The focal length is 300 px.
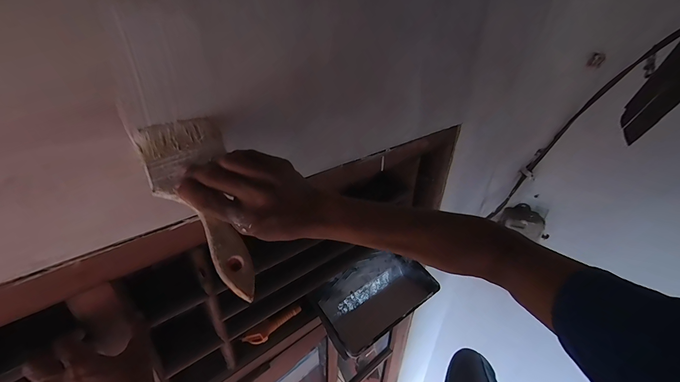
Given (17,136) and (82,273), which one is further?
(82,273)

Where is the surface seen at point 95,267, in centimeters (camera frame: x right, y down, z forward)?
(-25.7, 8.0, 31.6)

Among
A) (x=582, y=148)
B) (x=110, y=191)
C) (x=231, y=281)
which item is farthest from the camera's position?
(x=582, y=148)

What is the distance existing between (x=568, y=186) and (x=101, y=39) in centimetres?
115.8

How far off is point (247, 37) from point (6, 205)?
25.7 cm

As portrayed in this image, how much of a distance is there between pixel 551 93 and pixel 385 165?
0.48 m

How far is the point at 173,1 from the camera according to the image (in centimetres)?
26.2

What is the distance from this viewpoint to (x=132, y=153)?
0.29 m

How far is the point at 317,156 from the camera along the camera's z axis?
44.9 centimetres

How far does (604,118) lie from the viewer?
777 millimetres

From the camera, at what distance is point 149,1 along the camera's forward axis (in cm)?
25.1

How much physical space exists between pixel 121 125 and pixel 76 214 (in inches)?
3.74

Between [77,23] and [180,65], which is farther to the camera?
[180,65]

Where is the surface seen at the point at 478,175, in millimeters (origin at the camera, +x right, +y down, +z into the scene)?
(475, -52, 1030)

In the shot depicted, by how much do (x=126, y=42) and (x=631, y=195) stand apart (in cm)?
126.5

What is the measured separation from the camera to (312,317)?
64.3 centimetres

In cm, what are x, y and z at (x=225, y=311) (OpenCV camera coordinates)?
(-18.1, 19.0, 47.5)

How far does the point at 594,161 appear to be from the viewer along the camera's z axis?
876 millimetres

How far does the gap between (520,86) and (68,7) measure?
2.791ft

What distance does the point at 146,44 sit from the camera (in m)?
0.26

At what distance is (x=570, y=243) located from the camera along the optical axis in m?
1.09

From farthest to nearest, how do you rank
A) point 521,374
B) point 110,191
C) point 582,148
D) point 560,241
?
point 521,374
point 560,241
point 582,148
point 110,191
